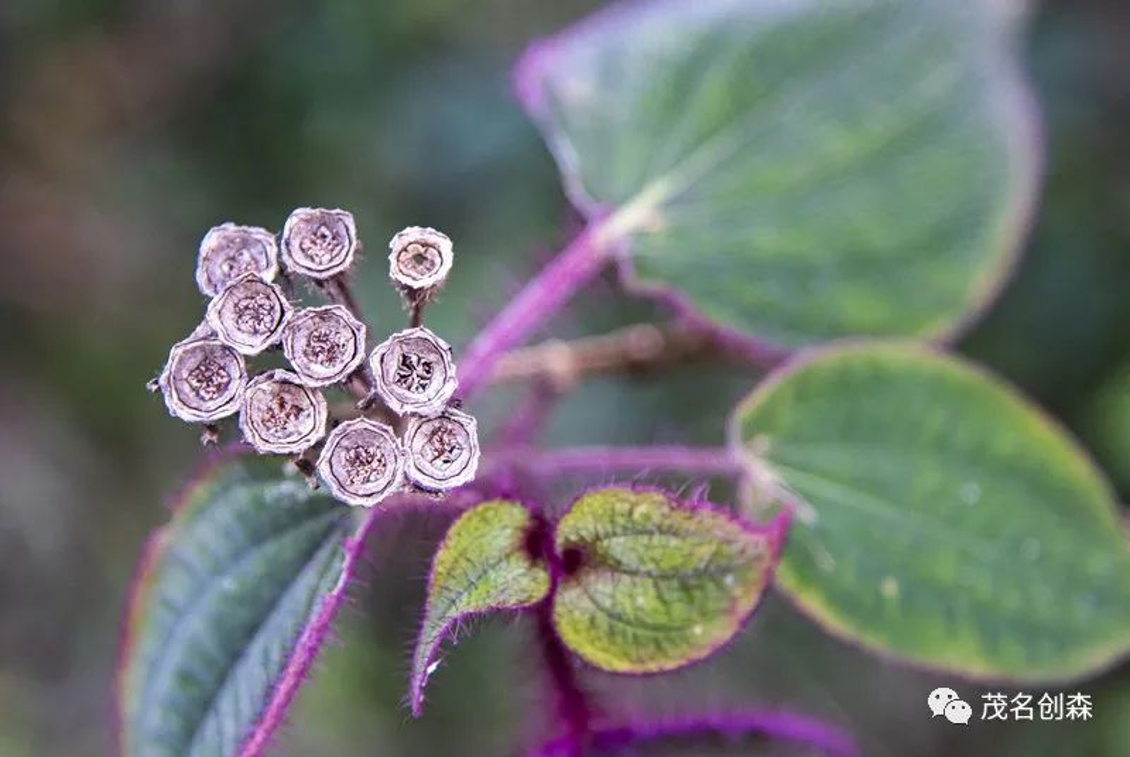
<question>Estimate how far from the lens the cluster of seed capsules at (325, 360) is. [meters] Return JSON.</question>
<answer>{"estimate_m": 0.090}</answer>
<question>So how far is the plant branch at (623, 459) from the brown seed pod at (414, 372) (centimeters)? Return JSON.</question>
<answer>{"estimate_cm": 2.6}</answer>
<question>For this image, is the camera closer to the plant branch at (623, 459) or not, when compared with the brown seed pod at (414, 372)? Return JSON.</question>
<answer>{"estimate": false}</answer>
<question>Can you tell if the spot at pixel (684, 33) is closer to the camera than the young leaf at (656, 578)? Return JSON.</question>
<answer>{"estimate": false}</answer>
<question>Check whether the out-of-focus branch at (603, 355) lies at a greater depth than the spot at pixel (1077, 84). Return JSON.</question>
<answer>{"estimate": false}</answer>
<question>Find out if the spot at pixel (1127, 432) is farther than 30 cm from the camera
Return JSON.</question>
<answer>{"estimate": false}</answer>
